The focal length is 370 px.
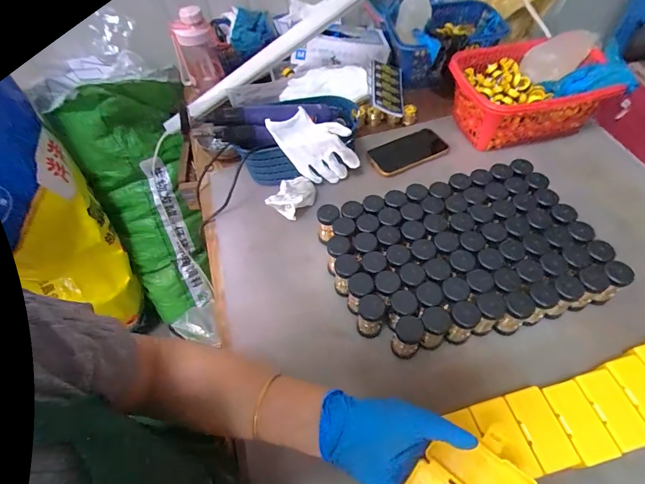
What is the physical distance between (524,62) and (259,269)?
2.081 feet

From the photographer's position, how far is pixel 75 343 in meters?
0.26

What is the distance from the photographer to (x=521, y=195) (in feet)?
1.82

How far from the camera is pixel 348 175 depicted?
66.8 cm

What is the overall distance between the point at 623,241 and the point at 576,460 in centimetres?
35.6

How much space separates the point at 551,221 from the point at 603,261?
82 millimetres

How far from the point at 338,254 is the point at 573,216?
1.123 ft

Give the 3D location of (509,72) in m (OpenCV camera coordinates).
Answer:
(0.341, -0.308, 0.666)

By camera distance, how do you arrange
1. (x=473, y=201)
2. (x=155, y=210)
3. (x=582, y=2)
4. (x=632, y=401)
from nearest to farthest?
(x=632, y=401) < (x=473, y=201) < (x=155, y=210) < (x=582, y=2)

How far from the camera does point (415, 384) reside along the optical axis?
18.47 inches

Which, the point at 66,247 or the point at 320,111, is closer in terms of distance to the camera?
the point at 320,111

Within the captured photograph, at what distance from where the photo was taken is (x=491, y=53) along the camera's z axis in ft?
2.35

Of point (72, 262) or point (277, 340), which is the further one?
point (72, 262)

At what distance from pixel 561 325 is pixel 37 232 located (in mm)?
945

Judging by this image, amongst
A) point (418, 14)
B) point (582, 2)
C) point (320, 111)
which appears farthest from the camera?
point (582, 2)

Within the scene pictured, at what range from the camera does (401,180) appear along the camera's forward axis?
68.4cm

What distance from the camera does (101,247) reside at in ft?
2.71

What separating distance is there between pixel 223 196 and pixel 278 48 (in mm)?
294

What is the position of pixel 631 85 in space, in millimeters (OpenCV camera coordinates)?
(516, -260, 609)

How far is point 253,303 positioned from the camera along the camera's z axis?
1.835 feet

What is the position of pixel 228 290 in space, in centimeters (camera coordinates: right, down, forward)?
(-14.8, 7.7, 57.6)

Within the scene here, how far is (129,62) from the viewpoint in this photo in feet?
2.62
